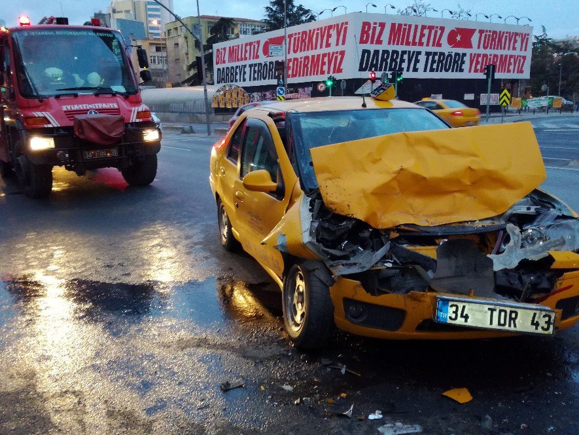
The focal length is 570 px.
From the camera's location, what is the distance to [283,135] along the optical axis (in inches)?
180

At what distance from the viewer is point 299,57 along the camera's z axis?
3859cm

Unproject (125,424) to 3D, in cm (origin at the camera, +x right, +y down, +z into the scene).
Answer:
(-88, 111, 303)

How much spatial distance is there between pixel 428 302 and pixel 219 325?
71.1 inches

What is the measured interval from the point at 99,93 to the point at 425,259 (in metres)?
8.15

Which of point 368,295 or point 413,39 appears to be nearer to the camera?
point 368,295

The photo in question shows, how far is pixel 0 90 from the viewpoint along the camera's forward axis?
1084cm

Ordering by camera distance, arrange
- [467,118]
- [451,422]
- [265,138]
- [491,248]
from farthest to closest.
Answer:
[467,118], [265,138], [491,248], [451,422]

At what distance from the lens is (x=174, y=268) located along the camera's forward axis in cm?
592

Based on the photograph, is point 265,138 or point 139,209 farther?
point 139,209

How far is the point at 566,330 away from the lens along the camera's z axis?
407 centimetres

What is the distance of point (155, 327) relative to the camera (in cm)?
440

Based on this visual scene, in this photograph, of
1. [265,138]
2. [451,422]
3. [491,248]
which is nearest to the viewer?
[451,422]

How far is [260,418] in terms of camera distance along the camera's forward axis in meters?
3.05

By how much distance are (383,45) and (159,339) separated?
34455 mm

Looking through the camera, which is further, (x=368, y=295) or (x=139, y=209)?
(x=139, y=209)

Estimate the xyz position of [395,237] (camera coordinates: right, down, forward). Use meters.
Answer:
(0.65, 0.12, 3.46)

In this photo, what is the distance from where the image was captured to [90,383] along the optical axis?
3525 mm

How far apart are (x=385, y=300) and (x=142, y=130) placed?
7884 millimetres

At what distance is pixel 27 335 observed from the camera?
4.32 metres

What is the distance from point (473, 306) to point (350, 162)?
1.22 metres

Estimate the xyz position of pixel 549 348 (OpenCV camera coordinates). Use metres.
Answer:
(1.74, 0.87, 3.80)

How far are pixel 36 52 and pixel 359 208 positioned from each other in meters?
8.47
